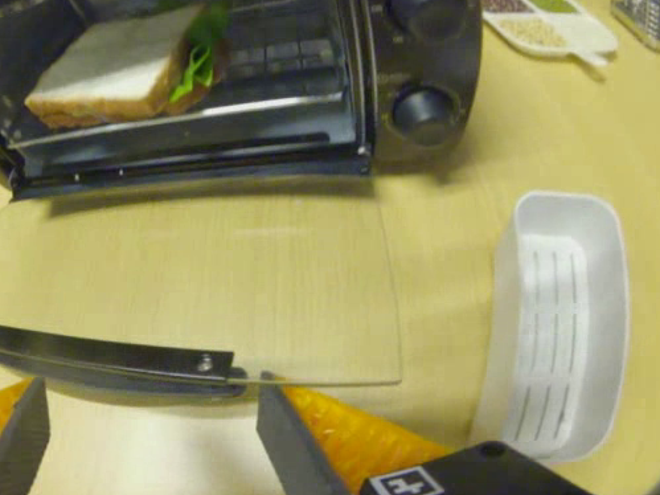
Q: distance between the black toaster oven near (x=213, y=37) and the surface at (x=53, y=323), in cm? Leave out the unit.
24.2
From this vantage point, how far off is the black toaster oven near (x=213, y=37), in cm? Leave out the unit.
21.8
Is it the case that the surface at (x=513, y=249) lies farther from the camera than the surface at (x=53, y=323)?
no
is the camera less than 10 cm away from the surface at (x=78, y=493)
no
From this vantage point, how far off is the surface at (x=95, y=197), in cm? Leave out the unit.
29.2
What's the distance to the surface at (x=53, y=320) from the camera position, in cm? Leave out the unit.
25.1
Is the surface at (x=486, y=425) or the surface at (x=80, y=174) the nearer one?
surface at (x=486, y=425)
